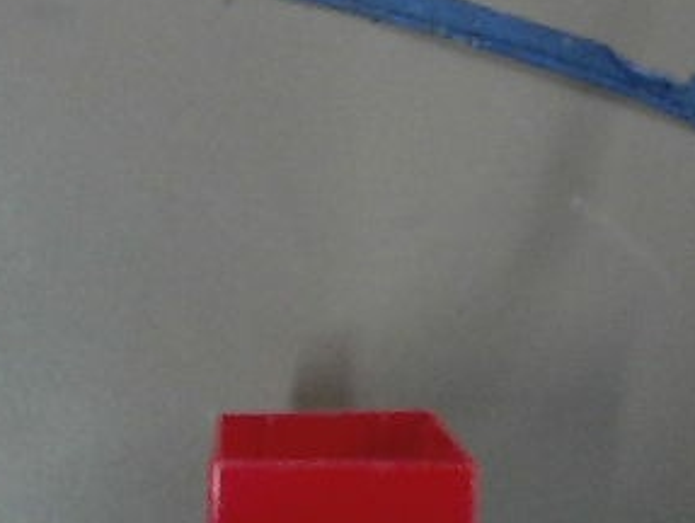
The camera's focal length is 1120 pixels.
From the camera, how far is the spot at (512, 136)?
172 mm.
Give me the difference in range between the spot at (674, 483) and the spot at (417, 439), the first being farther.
35 mm.
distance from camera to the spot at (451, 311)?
173 mm.
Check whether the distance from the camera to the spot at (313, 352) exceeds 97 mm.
Yes.
